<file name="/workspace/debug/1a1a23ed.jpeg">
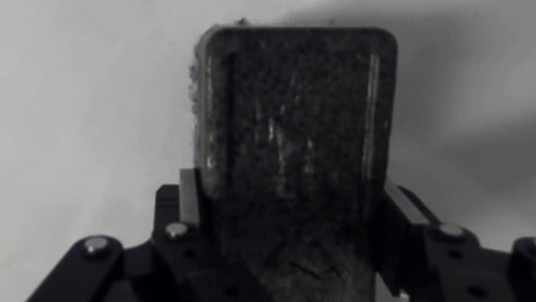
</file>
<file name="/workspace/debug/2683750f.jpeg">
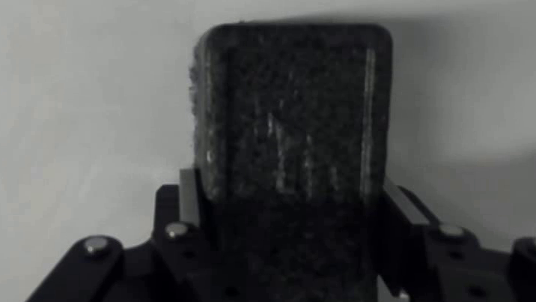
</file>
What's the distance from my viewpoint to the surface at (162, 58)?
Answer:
156 millimetres
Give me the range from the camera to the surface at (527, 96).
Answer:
175 millimetres
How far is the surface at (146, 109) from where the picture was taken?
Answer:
157 millimetres
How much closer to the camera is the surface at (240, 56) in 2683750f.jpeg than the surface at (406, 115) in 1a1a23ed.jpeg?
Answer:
66 millimetres
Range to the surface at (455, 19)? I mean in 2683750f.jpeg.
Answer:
169 millimetres
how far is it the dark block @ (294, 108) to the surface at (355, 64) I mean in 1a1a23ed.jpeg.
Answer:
19 millimetres
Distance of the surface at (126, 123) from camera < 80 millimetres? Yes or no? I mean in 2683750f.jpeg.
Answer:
No
